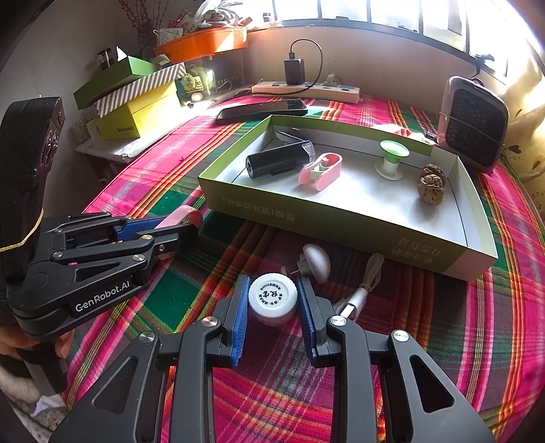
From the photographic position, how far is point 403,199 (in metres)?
0.170

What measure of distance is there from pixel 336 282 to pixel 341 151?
0.164 meters

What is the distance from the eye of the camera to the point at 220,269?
14.8 cm

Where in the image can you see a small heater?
(472, 124)

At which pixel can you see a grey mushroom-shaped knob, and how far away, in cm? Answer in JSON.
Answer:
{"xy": [315, 262], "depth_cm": 11.6}

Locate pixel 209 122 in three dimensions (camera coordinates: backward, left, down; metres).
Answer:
(-0.344, 0.115, -0.196)

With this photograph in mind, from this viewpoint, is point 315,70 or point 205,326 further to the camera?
point 315,70

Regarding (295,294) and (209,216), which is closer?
(295,294)

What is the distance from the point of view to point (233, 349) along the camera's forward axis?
0.070 metres

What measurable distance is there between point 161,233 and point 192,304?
0.175ft

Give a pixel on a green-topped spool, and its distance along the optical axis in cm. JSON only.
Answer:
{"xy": [392, 159], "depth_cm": 17.8}

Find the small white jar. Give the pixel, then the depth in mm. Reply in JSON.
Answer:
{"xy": [271, 296], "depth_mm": 108}

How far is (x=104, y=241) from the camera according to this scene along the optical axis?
12.5 cm

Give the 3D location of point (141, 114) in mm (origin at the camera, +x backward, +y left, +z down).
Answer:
(-353, 290, -255)

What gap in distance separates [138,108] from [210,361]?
1.617 feet

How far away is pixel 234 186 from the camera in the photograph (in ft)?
0.475

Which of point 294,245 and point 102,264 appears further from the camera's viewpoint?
point 294,245

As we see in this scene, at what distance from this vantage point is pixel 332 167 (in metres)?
0.180

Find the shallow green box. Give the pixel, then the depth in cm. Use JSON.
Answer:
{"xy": [341, 228], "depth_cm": 13.1}

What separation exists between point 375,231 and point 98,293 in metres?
0.154

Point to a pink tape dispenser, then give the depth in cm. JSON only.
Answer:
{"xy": [322, 170], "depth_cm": 19.0}

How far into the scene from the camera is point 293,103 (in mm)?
342

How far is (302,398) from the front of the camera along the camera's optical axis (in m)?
0.087
